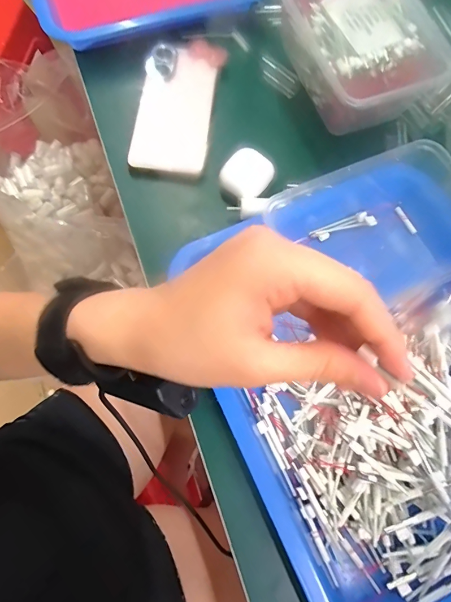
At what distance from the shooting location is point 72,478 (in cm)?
40.2

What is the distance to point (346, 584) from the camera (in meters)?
0.253

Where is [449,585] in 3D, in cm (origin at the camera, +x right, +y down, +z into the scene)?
(15.6, 19.8, 25.2)

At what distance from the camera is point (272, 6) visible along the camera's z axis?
432 millimetres

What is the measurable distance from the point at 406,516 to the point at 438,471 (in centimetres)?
4.2

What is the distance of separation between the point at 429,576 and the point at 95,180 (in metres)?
0.848

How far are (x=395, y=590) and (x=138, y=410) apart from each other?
1.223ft

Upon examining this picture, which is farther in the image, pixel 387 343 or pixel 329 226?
pixel 329 226

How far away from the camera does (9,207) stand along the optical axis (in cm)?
72.1

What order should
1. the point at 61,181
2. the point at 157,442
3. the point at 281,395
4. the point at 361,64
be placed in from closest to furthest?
1. the point at 281,395
2. the point at 361,64
3. the point at 157,442
4. the point at 61,181

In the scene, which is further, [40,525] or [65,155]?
[65,155]

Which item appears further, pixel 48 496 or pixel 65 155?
pixel 65 155

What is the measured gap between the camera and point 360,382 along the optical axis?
0.150m

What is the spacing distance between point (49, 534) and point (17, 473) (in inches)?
2.98

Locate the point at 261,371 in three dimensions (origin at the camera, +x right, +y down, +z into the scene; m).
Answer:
(0.015, 0.029, 0.149)

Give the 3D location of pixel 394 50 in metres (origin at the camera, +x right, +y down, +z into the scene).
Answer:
(0.152, -0.224, 0.328)

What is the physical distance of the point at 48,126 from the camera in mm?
959

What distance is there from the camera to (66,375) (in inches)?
7.42

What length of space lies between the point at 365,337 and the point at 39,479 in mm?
381

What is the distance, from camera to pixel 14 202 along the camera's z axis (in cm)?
70.5

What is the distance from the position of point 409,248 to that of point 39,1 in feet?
1.575

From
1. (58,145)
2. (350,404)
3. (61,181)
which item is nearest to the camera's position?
(350,404)

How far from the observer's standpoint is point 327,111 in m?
0.365
